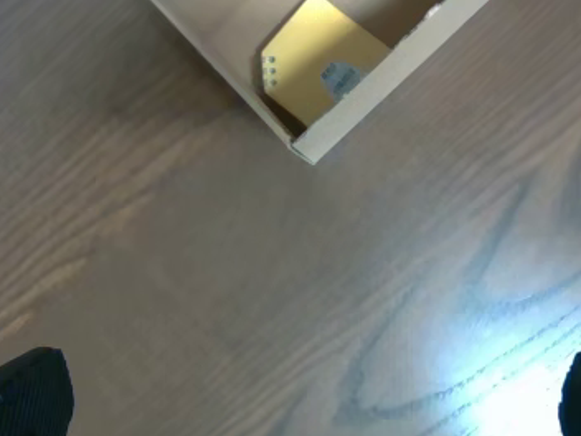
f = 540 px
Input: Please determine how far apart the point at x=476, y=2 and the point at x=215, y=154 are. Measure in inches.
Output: 8.4 in
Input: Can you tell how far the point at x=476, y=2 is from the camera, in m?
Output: 0.349 m
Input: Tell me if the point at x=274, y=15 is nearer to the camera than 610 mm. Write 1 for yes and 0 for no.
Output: 1
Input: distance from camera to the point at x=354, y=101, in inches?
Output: 12.6 in
